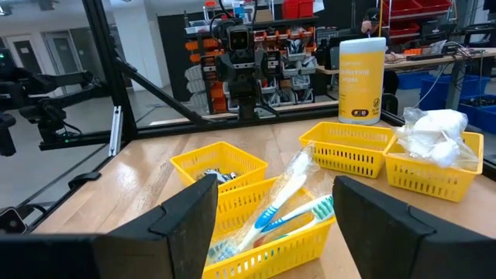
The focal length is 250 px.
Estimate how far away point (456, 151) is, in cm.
31.4
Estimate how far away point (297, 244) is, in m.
0.26
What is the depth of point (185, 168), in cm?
46.4
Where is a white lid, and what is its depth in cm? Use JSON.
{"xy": [363, 46], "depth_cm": 59.5}
